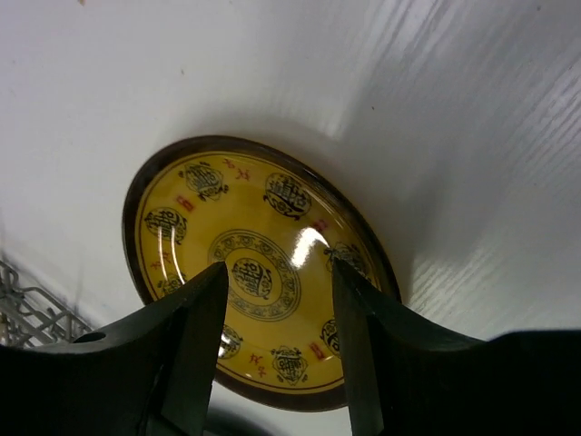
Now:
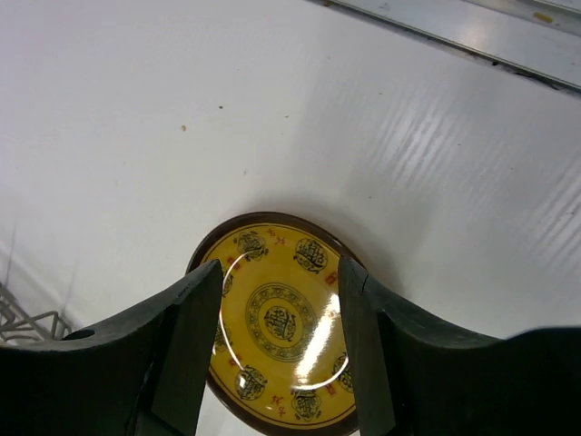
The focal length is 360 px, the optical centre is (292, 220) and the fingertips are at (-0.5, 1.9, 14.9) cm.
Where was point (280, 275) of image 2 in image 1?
[247, 220]
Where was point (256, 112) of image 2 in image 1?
out of view
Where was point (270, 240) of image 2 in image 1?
[228, 173]
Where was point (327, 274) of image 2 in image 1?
[311, 222]
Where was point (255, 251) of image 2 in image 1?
[211, 187]
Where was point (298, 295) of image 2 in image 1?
[273, 246]
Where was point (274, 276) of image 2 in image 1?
[240, 221]
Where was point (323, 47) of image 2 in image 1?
out of view
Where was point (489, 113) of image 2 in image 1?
out of view
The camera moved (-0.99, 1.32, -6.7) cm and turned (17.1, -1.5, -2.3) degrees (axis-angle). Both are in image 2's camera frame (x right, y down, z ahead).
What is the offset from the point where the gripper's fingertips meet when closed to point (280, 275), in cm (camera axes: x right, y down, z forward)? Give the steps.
Same point in image 1: (247, 220)
Lens distortion: small
Corrected for the turn = (247, 220) rotated by (-17.1, 1.5, 2.3) degrees = (253, 329)
Shift in y = 329 - 275 = 54 px
Pixels from centre = 329 - 220 = 109 px
Depth = (focal length * move down - pixels from centre * move ahead) / shift = (360 * 1.32 - 109 * (-6.7)) / 54 = (475.2 - (-730.3)) / 54 = 1205.5 / 54 = 22.3 cm
Right of the camera = (x - centre x) * depth / focal length = (280 - 292) * 22.3 / 360 = -0.7 cm
Down from the camera = (y - centre y) * depth / focal length = (275 - 220) * 22.3 / 360 = 3.4 cm
From the fingertips = (right, down, depth) - fingertips = (-0.7, 3.4, 22.3) - (-0.5, 1.9, 14.9) = (-0.2, 1.5, 7.4) cm
Is that point where the fingertips would close? no
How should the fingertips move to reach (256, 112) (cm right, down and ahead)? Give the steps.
Same point in image 1: out of view, so can't triangulate
Depth by eye ≈ 22.7 cm
Right of the camera = (x - centre x) * depth / focal length = (256 - 292) * 22.7 / 360 = -2.3 cm
Down from the camera = (y - centre y) * depth / focal length = (112 - 220) * 22.7 / 360 = -6.8 cm
From the fingertips = (right, down, depth) - fingertips = (-2.3, -6.8, 22.7) - (-0.5, 1.9, 14.9) = (-1.8, -8.7, 7.8) cm
Is that point where the fingertips would close? no
